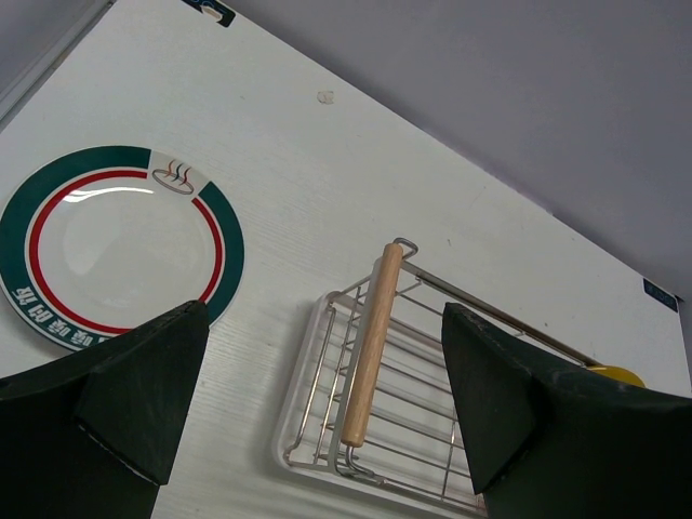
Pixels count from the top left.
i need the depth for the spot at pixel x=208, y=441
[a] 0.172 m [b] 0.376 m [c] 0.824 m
b
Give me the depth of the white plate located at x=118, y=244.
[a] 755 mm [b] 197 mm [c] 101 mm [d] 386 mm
d
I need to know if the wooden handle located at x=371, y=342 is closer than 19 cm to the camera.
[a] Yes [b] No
b
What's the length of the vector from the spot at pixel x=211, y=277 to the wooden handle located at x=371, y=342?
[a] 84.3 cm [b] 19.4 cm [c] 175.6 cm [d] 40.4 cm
b
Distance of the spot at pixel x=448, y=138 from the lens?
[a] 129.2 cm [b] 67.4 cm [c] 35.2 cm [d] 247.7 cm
b
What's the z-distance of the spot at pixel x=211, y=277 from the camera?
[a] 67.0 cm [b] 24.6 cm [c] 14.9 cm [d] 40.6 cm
d
